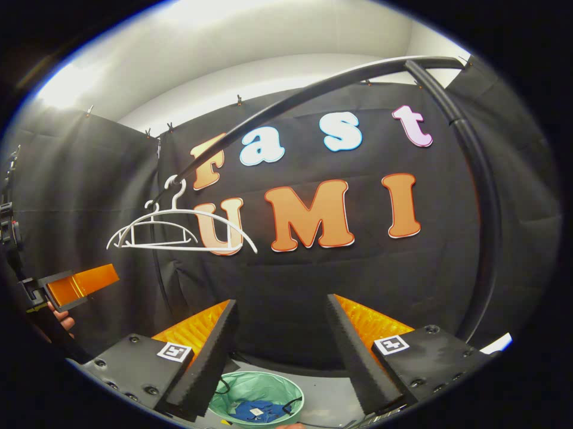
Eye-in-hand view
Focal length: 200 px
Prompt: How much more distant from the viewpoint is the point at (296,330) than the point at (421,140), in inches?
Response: 5.5 inches.

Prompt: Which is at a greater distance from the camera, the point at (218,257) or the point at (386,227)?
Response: The point at (218,257).

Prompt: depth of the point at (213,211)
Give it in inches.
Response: 38.2 inches.

